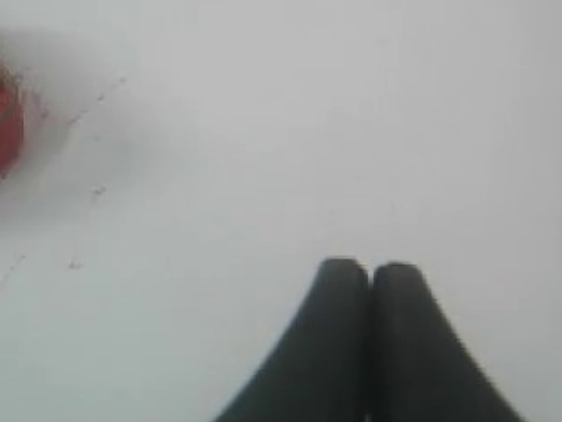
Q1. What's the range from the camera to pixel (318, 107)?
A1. 39.8 cm

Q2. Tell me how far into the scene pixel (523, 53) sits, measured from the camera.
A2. 42.2 cm

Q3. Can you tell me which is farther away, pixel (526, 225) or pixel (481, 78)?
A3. pixel (481, 78)

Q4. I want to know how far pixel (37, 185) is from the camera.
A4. 36.9 cm

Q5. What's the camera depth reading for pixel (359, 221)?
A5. 34.9 cm

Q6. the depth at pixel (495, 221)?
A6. 34.6 cm

